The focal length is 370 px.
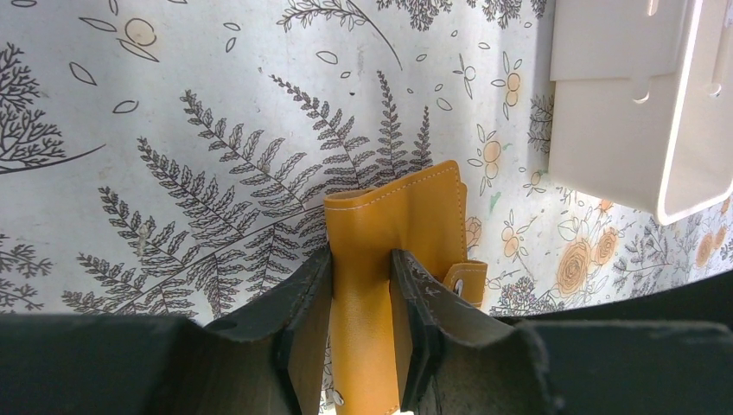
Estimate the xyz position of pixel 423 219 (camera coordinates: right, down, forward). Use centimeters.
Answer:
(2.3, 0.3, 15.5)

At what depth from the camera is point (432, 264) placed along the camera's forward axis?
16.4 cm

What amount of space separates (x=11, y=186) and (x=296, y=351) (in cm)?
9.2

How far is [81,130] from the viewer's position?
10.2cm

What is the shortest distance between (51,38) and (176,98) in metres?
0.031

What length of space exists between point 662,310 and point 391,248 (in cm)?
8.9

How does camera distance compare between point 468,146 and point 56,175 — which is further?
point 468,146

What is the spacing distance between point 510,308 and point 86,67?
0.232m

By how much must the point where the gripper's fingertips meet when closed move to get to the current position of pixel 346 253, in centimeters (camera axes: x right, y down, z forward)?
(-0.6, -0.3, -1.4)

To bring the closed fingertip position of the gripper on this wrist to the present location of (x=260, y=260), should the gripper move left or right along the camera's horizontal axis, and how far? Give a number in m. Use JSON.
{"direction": "left", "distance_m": 0.038}

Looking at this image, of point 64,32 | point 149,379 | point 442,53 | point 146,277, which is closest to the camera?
point 149,379

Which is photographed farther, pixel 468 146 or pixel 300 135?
pixel 468 146

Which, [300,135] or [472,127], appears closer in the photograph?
[300,135]

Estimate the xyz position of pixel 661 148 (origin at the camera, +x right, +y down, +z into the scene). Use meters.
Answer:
(0.126, -0.027, 0.158)

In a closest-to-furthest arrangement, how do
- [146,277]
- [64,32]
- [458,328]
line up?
[458,328] < [64,32] < [146,277]

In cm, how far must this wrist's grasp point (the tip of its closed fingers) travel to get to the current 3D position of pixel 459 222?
5.0

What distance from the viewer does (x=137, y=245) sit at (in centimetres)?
11.6

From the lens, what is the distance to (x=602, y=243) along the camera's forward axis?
275 millimetres

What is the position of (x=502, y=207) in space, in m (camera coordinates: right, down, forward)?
(0.074, -0.002, 0.204)

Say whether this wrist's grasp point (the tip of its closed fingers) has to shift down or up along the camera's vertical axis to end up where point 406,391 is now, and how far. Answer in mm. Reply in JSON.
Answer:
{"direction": "down", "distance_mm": 23}

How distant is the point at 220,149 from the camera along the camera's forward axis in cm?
12.2

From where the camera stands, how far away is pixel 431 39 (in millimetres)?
157

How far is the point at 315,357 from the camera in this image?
0.306ft

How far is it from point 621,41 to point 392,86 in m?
0.108

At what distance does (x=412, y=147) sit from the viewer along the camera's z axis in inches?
6.43

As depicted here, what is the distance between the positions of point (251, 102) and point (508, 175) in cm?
14.0

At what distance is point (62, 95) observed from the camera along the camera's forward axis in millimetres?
99
